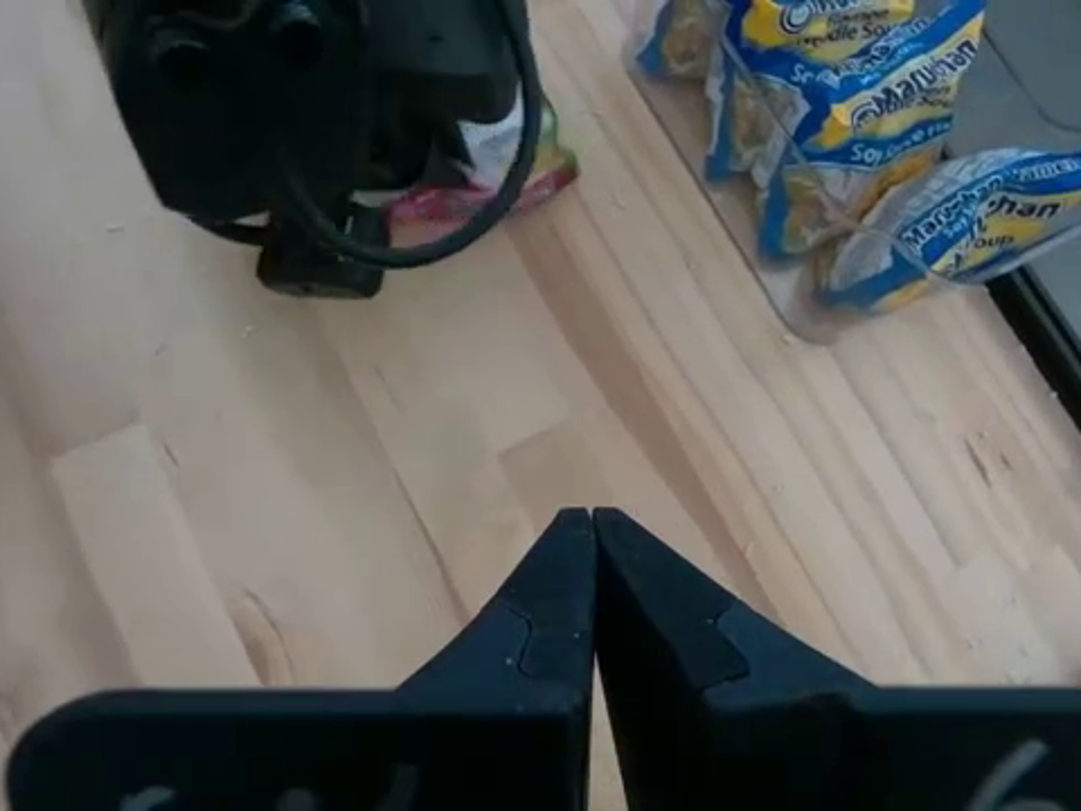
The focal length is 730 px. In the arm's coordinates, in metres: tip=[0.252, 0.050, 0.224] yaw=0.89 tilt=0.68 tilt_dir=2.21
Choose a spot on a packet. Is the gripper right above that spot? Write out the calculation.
Packet: at (987, 212)
Going straight down, the gripper lands at: (446, 601)
Error right in the picture ≈ 0.259 m
Error up in the picture ≈ 0.190 m
Picture right, in the arm's axes = (cos(yaw), sin(yaw)) = (cos(0.89), sin(0.89)) = (0.629, 0.777)
Picture up, in the arm's axes = (-sin(yaw), cos(yaw)) = (-0.777, 0.629)
Move = error right × picture right + error up × picture up = 0.259 × (0.629, 0.777) + 0.190 × (-0.777, 0.629) = (0.015, 0.321) m
Goal = tip + move = (0.252, 0.050) + (0.015, 0.321) = (0.267, 0.371) m
Length of the move = √(0.015² + 0.321²) = 0.321 m
Lined up (within 0.02 m)? 0.321 ≥ 0.02, so no
